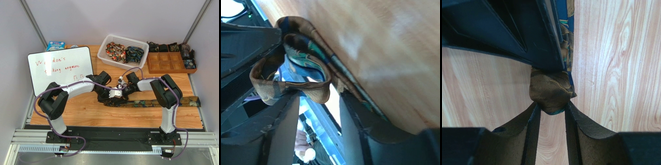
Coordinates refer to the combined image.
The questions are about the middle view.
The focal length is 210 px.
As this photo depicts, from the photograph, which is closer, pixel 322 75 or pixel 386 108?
pixel 386 108

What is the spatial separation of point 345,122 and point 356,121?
34 millimetres

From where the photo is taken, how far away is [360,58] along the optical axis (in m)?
0.112

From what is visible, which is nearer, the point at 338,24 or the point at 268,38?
the point at 338,24

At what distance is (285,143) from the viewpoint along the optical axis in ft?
0.342

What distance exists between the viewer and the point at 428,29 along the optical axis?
0.199ft

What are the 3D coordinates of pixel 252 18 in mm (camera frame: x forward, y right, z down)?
(433, -167, -135)

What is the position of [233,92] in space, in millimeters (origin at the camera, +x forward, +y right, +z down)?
(153, -71, 7)

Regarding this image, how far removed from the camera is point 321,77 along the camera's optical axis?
6.09 inches

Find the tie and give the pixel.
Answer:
[304, 60]

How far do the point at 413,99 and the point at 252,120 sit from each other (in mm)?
67

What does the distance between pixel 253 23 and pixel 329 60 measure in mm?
345

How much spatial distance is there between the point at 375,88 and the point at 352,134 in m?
0.034

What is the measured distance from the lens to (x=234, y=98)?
153mm

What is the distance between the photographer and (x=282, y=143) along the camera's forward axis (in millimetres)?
98

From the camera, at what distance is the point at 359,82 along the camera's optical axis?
0.439 feet

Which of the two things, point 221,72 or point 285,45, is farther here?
point 285,45

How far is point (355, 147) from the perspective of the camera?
0.284 feet
